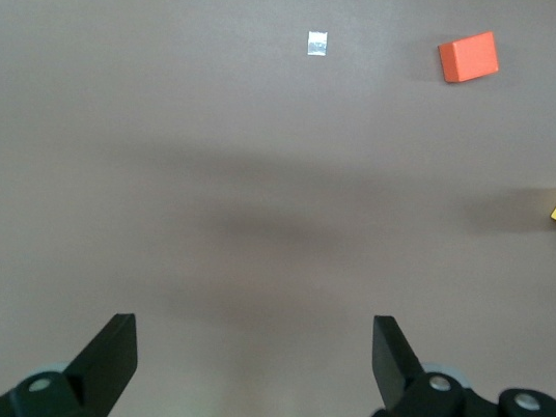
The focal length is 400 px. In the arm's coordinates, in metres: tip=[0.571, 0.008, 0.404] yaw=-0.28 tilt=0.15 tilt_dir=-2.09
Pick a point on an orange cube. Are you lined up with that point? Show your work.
Orange cube: pixel (468, 58)
Going straight down, the gripper lands at: (284, 147)
Error right in the picture: about 0.228 m
Error up in the picture: about 0.115 m
Picture right, in the arm's axes = (cos(yaw), sin(yaw)) = (cos(-0.28), sin(-0.28)) = (0.961, -0.276)
Picture up, in the arm's axes = (-sin(yaw), cos(yaw)) = (0.276, 0.961)
Move = error right * picture right + error up * picture up = 0.228 * (0.961, -0.276) + 0.115 * (0.276, 0.961) = (0.251, 0.048) m
Target = tip + move = (0.571, 0.008) + (0.251, 0.048) = (0.822, 0.056) m
Length of the move = sqrt(0.251^2 + 0.048^2) = 0.256 m
Lined up (within 0.02 m)? 0.256 >= 0.02, so no
